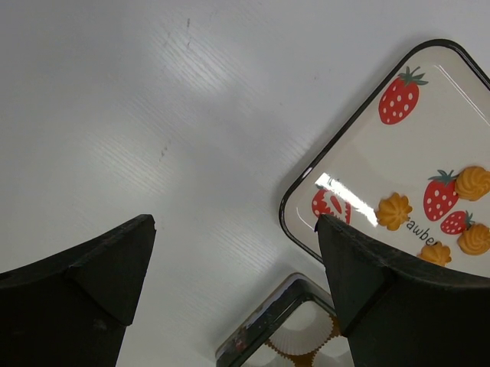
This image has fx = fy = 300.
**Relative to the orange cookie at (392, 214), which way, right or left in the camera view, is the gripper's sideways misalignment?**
Left

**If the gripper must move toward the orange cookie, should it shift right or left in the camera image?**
Right

